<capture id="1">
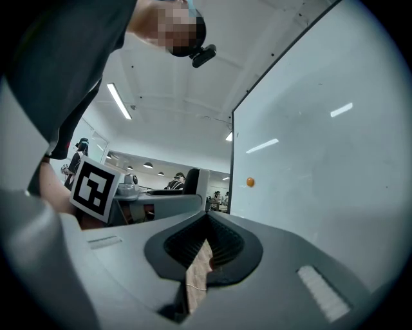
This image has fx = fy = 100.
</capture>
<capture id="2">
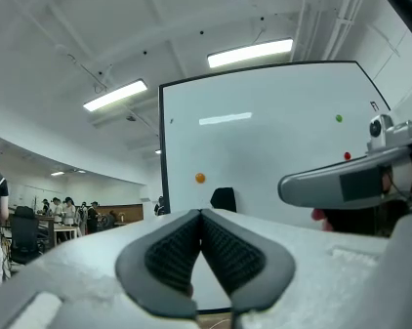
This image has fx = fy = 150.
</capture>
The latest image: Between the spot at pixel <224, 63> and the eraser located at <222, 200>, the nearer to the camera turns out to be the eraser located at <222, 200>.
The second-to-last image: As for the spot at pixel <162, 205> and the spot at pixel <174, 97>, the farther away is the spot at pixel <174, 97>.
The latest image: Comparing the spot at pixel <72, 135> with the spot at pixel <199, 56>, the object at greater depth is the spot at pixel <72, 135>.
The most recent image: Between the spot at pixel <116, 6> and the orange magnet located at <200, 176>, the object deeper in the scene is the spot at pixel <116, 6>.
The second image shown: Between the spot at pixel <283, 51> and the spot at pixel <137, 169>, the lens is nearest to the spot at pixel <283, 51>.
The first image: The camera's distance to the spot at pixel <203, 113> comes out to 3.08 metres.
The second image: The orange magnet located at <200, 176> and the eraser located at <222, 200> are 0.10 metres apart.
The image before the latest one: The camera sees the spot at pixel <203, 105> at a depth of 2.77 metres.
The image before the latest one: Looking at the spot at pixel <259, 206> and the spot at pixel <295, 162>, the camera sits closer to the spot at pixel <295, 162>.
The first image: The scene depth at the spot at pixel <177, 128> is 3.86 metres.
